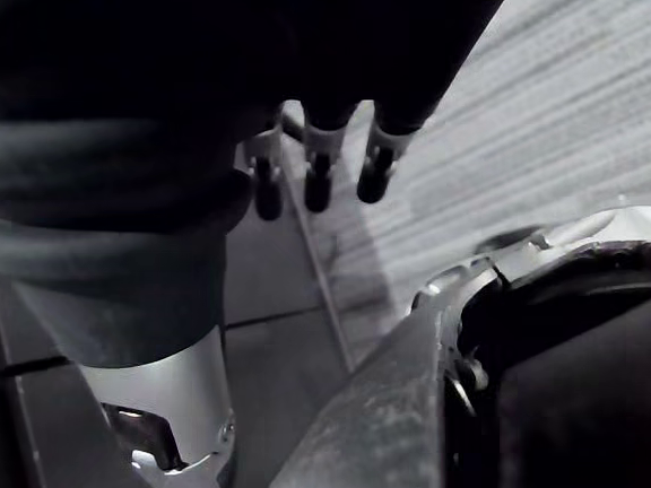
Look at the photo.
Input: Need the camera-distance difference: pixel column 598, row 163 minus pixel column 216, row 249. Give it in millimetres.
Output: Close to 406 mm.
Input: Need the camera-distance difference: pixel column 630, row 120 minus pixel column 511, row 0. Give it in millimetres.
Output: Close to -76 mm.
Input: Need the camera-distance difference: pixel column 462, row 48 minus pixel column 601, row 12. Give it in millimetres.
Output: Close to -397 mm.
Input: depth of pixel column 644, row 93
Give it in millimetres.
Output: It's roughly 445 mm from the lens.
